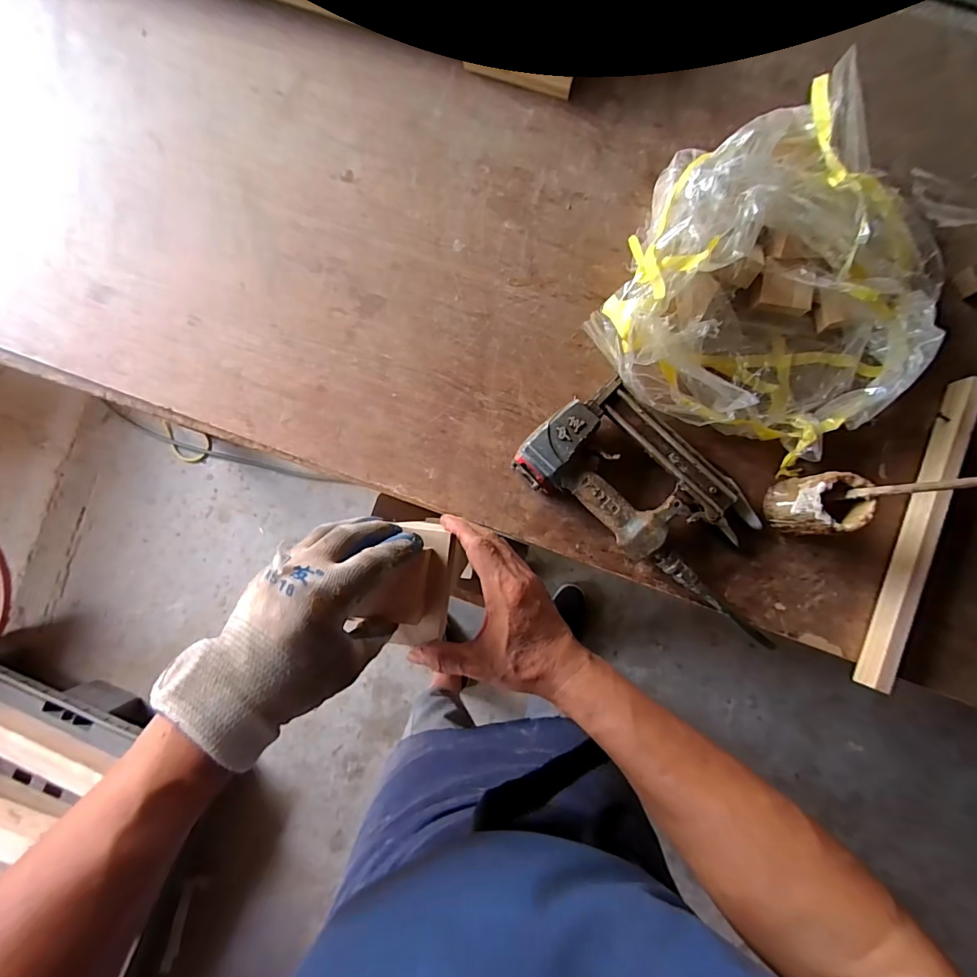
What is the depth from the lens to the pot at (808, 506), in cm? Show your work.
Edges: (764, 516), (876, 500)
Actual span across the view: about 12.6 cm
Span in the image = sqrt((876 - 764)^2 + (516 - 500)^2) = 113 px
Focal length: about 450 px
Depth = focal length * actual span / span in the image = 450 * 12.6 / 113 = 50.2 cm
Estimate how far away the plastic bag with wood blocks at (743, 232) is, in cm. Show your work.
Edges: (623, 384), (914, 207)
Actual span across the view: about 39.0 cm
Span in the image = sqrt((914 - 623)^2 + (384 - 207)^2) = 341 px
Depth = focal length * actual span / span in the image = 450 * 39.0 / 341 = 51.5 cm
